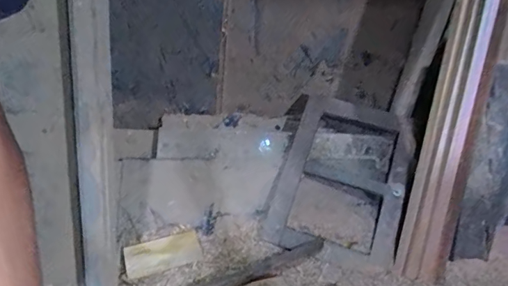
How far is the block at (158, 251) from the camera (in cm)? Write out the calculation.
Endpoints: (124, 264), (200, 244)
Real size ~ 21.9 cm
Apparent size = sqrt((200 - 124)**2 + (264 - 244)**2) = 79 px
Focal length ~ 400 px
Depth = focal length * real size / apparent size = 400 * 21.9 / 79 = 110.9 cm
